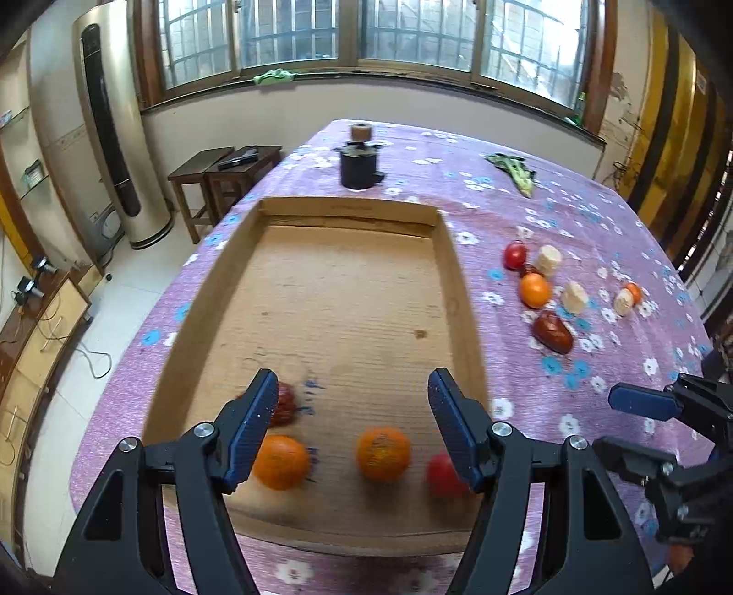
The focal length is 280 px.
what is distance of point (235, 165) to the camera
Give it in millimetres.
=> 1162
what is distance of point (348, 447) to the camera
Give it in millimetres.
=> 162
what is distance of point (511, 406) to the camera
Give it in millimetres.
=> 183
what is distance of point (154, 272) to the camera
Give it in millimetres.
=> 1361
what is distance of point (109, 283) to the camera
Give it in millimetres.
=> 1300
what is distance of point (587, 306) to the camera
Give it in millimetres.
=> 249
